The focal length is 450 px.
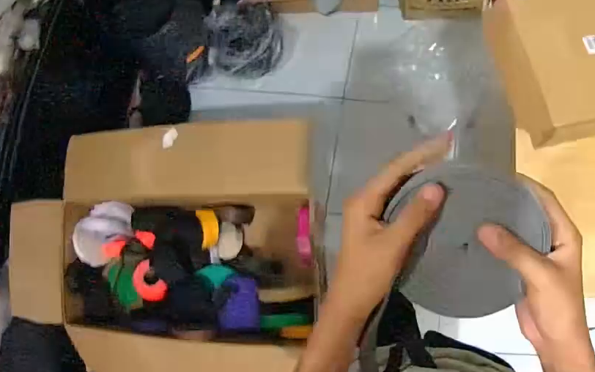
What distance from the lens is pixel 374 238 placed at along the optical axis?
13.49 inches

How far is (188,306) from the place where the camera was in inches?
39.99

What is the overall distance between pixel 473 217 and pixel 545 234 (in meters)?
0.060

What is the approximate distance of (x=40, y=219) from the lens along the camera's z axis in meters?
0.955

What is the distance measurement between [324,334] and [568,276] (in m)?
0.205

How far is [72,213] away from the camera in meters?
1.057

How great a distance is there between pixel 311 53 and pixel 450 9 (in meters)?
0.546

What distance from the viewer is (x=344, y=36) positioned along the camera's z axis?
1.672m

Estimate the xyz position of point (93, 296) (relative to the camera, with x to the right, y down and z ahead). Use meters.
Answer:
(-0.543, 0.269, 1.062)

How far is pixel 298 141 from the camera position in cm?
94.2

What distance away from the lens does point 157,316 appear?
104.0cm

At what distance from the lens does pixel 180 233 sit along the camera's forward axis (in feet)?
3.414

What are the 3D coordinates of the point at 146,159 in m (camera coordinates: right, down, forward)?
(-0.362, -0.061, 1.031)

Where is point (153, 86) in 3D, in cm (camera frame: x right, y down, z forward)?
(-57.6, -37.3, 166.4)

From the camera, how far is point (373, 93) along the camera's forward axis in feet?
5.245
